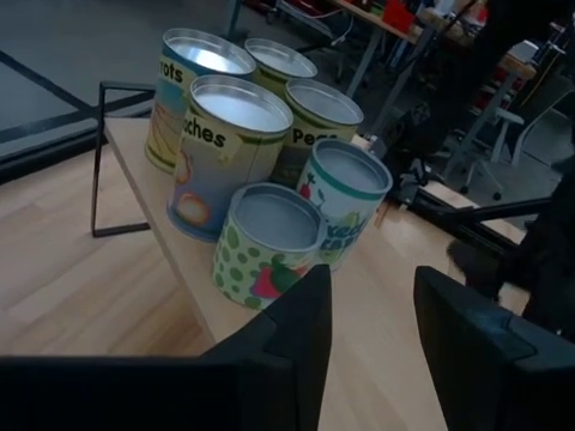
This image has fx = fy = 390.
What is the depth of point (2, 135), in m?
1.577
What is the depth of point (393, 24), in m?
2.532
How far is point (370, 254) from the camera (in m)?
0.352
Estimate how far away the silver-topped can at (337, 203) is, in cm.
27.6
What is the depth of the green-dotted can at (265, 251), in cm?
26.0
